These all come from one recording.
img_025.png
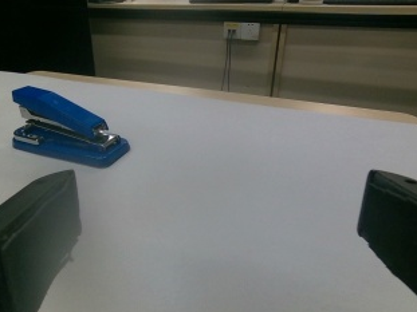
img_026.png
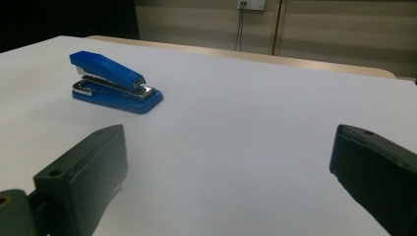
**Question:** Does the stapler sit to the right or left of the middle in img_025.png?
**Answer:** Left.

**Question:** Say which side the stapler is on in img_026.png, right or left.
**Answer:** Left.

